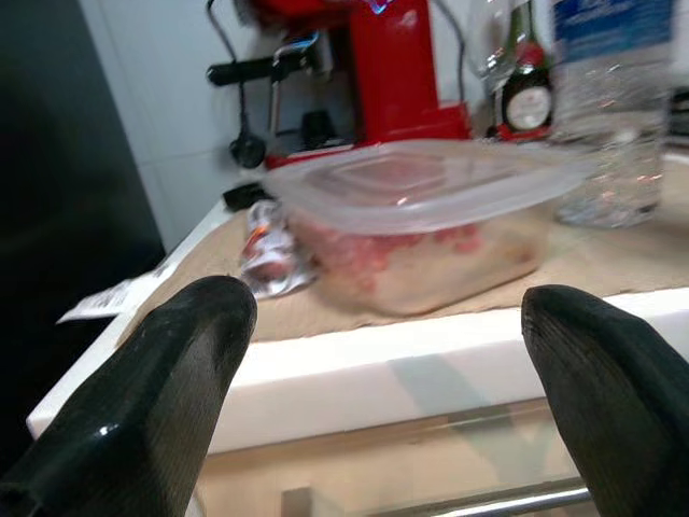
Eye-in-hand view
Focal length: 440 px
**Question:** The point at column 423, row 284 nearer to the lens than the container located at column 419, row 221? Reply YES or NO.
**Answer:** NO

